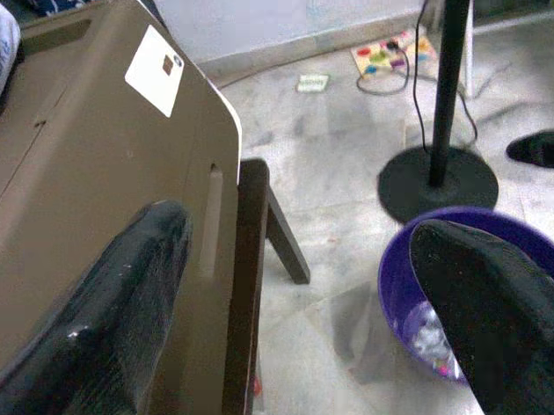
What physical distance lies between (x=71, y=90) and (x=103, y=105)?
0.071 feet

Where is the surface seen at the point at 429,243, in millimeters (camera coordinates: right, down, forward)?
(40, 10, 93)

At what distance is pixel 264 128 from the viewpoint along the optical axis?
3.944ft

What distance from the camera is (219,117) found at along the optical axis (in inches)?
16.12

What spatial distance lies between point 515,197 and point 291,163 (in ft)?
1.950

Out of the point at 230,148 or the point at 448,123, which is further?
the point at 448,123

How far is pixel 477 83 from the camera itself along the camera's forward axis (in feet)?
3.539

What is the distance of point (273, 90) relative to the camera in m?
1.300

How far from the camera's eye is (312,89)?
1.250m

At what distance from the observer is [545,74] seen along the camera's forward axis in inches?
40.95

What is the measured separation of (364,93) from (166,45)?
3.072 ft

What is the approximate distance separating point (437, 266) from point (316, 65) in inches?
53.07

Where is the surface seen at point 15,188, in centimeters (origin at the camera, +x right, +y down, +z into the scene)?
(-14.3, -1.0, 19.5)

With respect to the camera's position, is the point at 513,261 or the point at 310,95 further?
the point at 310,95

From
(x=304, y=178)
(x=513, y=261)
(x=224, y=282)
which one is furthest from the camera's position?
(x=304, y=178)

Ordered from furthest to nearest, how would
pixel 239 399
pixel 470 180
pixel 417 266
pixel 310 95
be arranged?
1. pixel 310 95
2. pixel 470 180
3. pixel 239 399
4. pixel 417 266

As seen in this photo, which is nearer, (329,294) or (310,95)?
(329,294)

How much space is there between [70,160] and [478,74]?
48.02 inches

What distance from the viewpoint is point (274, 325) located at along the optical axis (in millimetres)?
847

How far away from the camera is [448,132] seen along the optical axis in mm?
771

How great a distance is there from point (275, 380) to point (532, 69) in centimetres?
113.9

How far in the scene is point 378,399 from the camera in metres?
0.716

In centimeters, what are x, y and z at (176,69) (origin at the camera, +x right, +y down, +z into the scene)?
(-10.1, -13.8, 35.6)
